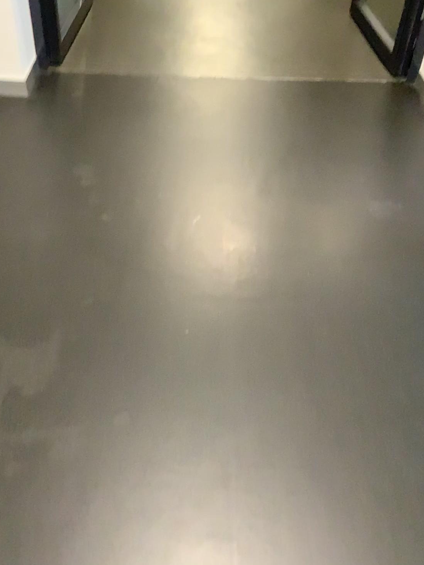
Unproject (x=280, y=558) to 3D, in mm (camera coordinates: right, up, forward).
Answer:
(153, -614, 1398)

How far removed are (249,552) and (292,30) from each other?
122 inches

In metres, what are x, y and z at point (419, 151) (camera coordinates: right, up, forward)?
(0.90, 0.57, 2.68)

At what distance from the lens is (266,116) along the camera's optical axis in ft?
9.35

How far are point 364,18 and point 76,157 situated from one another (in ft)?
7.37

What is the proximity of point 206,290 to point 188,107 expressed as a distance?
4.07 ft

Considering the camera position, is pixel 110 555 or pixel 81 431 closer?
pixel 110 555

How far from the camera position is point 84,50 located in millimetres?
3358

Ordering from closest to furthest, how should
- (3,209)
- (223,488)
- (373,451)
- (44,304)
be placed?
(223,488)
(373,451)
(44,304)
(3,209)

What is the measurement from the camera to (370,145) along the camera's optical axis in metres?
2.69

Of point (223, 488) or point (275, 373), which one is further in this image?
point (275, 373)

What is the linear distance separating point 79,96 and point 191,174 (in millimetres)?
873

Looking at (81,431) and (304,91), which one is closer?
(81,431)

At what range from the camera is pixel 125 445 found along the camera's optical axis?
1.57m

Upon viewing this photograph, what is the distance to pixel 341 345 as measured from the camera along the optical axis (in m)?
1.86

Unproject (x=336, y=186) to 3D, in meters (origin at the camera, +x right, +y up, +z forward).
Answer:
(0.49, 0.39, 2.45)

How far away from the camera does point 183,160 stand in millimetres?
2539

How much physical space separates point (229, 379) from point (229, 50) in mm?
2296

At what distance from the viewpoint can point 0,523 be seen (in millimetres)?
1407

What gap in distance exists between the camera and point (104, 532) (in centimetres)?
141

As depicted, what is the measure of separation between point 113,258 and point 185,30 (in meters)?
2.06

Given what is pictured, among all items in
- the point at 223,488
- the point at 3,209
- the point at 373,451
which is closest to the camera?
the point at 223,488

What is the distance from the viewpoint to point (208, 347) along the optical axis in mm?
1826
